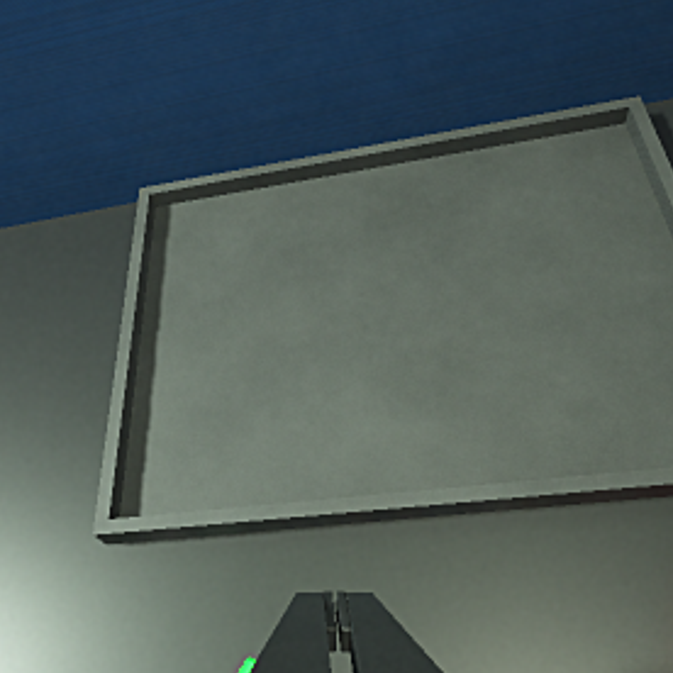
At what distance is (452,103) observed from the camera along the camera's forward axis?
1.918 feet

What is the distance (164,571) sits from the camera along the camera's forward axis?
25.0 cm

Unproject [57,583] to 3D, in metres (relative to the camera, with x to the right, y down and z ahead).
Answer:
(-0.117, 0.104, 0.253)

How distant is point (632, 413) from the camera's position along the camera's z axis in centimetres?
26.2

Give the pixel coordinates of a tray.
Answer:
(430,337)

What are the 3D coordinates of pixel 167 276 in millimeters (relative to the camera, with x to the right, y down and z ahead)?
(-90, -30, 343)

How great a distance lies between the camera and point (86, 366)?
1.046 ft

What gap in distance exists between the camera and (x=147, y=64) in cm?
53.0

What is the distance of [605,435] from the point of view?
0.847 feet

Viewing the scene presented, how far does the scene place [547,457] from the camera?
256 millimetres

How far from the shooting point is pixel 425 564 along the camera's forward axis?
0.785 ft
